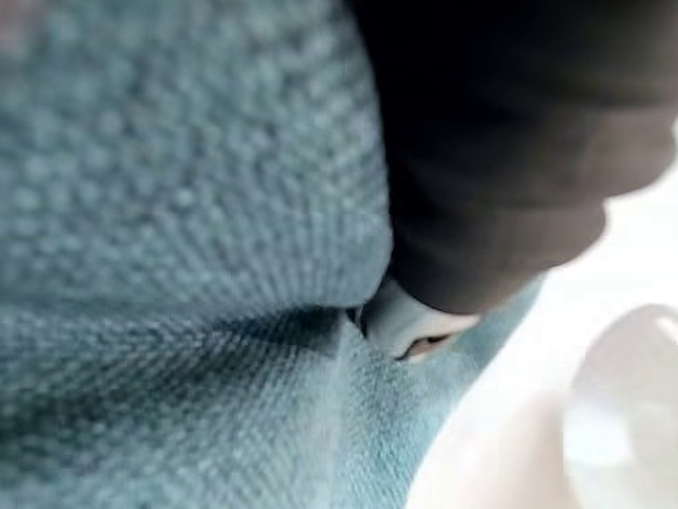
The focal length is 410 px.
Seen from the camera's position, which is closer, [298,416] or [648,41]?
[648,41]

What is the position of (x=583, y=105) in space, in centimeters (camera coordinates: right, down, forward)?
(3.1, -1.9, 5.5)

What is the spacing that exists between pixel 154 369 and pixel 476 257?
56mm

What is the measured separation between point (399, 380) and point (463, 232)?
50 millimetres

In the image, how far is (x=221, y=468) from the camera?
0.066 m

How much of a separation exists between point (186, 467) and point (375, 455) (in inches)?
2.00

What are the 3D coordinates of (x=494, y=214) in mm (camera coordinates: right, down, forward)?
(24, -6, 66)

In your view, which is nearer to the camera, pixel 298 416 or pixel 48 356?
pixel 48 356

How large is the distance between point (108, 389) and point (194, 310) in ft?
0.056

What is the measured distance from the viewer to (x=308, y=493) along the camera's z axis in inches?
3.15

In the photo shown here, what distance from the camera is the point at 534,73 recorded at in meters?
0.054

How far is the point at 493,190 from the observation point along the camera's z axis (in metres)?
0.064

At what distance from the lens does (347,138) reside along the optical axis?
2.47 inches

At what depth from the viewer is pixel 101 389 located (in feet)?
0.196

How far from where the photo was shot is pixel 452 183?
0.215ft

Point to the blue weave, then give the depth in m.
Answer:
(131, 292), 0.060 m

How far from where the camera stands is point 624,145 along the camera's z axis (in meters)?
0.059
